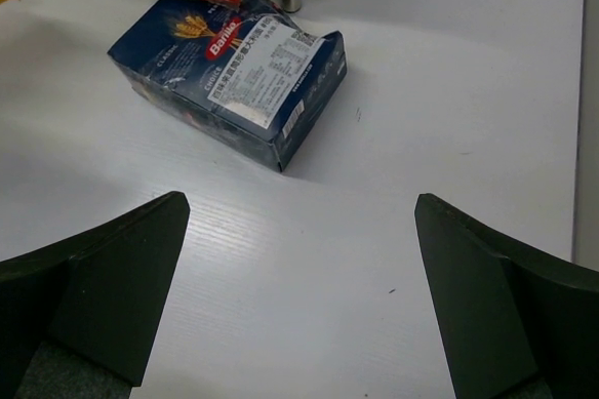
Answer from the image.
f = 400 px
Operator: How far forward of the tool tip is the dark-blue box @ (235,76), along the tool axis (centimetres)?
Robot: 20.7 cm
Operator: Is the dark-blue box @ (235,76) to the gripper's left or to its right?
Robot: left
